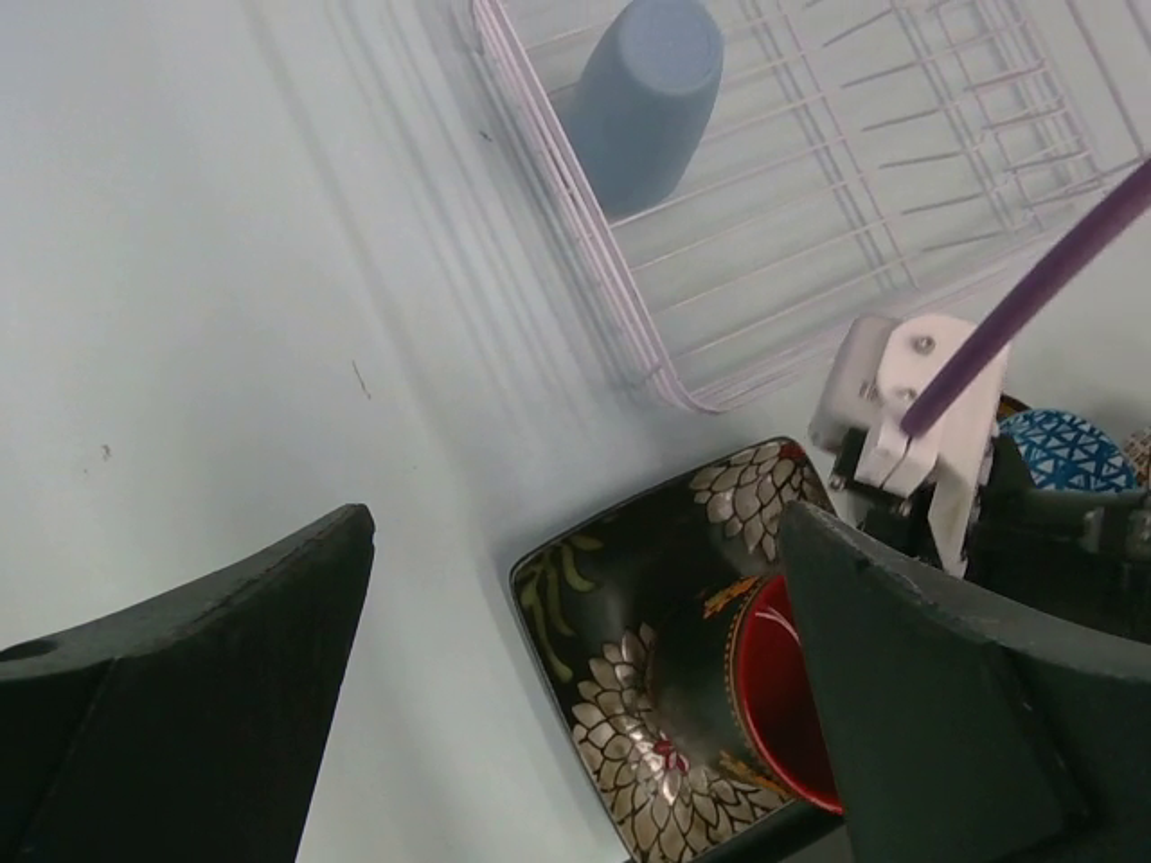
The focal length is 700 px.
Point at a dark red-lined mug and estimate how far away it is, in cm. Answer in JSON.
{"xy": [729, 687], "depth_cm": 28.8}
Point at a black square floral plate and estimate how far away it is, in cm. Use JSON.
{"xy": [594, 594], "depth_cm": 40.1}
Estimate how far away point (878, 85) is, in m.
0.486
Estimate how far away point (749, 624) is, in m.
0.292
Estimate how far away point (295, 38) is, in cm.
41.8
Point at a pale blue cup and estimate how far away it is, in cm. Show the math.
Pixel: (637, 115)
Endpoints: (585, 70), (703, 136)
Size in pixels = sqrt((703 - 585)^2 + (136 - 70)^2) = 135 px
True size ≈ 6.8 cm
Distance = focal length * true size / size in pixels = 700 * 6.8 / 135 = 35.3 cm
